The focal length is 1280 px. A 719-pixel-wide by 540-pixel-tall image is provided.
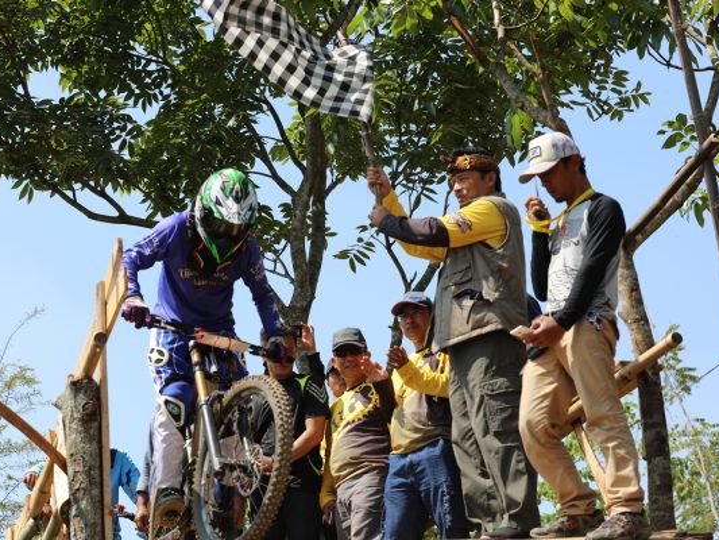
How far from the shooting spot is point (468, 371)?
7.30 metres

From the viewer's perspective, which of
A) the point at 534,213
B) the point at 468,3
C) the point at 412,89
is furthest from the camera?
the point at 412,89

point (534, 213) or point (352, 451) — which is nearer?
point (534, 213)

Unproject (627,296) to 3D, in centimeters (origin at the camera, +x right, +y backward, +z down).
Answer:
(180, -860, 18)

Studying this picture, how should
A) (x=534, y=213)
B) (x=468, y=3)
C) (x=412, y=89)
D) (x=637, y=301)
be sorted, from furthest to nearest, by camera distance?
(x=412, y=89) → (x=468, y=3) → (x=637, y=301) → (x=534, y=213)

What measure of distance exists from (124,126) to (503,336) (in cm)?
934

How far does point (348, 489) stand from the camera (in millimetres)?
8492

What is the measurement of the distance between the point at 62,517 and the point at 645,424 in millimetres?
4543

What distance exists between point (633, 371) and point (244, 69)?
932cm

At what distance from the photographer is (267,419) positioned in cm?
820

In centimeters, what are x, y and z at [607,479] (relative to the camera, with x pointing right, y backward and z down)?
(125, -647, 106)

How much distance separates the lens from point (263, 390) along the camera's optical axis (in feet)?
25.6

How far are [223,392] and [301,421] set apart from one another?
0.81 metres

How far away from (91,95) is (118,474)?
275 inches

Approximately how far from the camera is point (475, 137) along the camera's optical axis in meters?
14.4

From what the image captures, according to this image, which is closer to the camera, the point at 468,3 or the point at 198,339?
the point at 198,339

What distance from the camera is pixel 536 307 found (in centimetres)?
803

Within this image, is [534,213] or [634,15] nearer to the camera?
[534,213]

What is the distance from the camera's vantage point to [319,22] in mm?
15329

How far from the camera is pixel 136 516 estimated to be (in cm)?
845

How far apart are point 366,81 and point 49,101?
776 cm

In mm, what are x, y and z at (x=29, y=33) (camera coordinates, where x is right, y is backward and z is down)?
(-4071, -15819, -2916)

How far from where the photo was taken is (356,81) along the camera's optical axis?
8.90 metres
